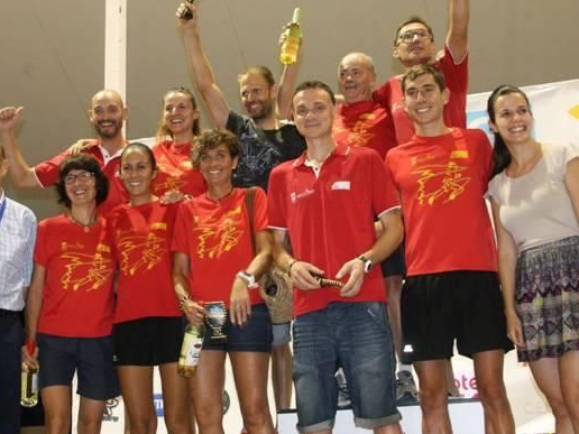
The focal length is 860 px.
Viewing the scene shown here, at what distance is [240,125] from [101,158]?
0.77m

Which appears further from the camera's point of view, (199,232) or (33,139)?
(33,139)

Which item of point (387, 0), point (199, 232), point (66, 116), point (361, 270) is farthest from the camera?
point (66, 116)

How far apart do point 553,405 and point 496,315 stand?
0.34 meters

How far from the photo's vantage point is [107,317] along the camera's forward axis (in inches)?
136

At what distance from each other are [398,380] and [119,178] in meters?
1.50

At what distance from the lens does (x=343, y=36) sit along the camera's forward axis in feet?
22.9

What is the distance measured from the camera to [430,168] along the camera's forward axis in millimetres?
3024

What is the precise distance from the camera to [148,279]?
3.39 metres

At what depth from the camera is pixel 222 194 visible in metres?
3.39

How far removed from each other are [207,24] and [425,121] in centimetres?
438

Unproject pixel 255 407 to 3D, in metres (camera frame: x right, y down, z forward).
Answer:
(-0.12, 0.69, 3.12)

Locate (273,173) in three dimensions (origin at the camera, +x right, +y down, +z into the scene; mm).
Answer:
(-61, -162, 3199)

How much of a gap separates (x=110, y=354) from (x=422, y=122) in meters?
1.52

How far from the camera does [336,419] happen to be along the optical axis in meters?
3.33

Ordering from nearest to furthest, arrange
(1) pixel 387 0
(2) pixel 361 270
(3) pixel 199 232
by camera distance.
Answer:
(2) pixel 361 270, (3) pixel 199 232, (1) pixel 387 0

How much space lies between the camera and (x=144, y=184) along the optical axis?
3.57m

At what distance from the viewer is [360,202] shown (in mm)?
3014

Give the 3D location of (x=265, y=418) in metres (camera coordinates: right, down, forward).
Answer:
(-0.09, 0.74, 3.14)

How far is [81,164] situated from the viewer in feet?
11.7

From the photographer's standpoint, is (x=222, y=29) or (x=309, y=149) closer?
(x=309, y=149)

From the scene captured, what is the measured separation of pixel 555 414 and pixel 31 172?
2541 mm

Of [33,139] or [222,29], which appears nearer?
[222,29]
